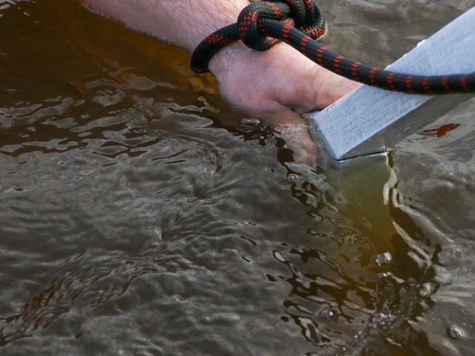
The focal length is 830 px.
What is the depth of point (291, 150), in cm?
60.8
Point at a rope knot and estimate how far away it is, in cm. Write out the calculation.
Pixel: (253, 21)
Edge pixels: (190, 61), (312, 0)
Size in pixels = √((312 - 190)² + (61 - 0)²) = 136 px
Actual size ≈ 10.0 cm
Distance from the camera = focal length × actual size / size in pixels = 830 × 10.0 / 136 = 61.0 cm
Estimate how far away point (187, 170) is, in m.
0.607
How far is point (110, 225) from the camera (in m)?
0.573
